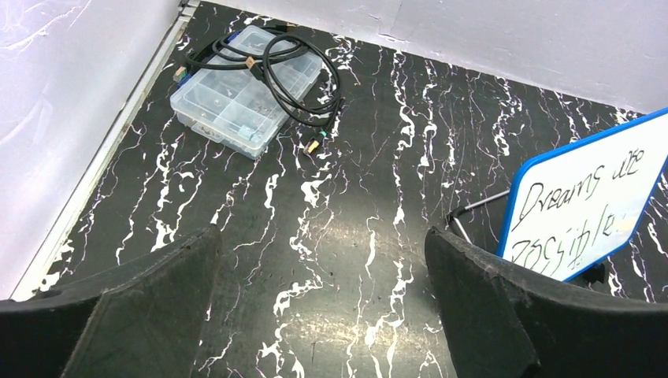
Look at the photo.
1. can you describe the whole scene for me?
two dark gripper fingers reach over a black and white marbled surface with pale walls around it. a clear plastic box with a coiled black cable on top sits toward the upper left. on the right there's a small blue-edged white board with upside-down handwriting on it, propped up on a stand.
2. Which is farther out, the spot at [529, 137] or the spot at [239, 293]? Answer in JSON.
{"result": "spot at [529, 137]"}
3. Is the spot at [126, 136] further away from the camera than the whiteboard @ [586, 201]? Answer in JSON.
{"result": true}
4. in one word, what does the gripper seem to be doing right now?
approaching
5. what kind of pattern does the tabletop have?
it's black with jagged white veins, like marble.
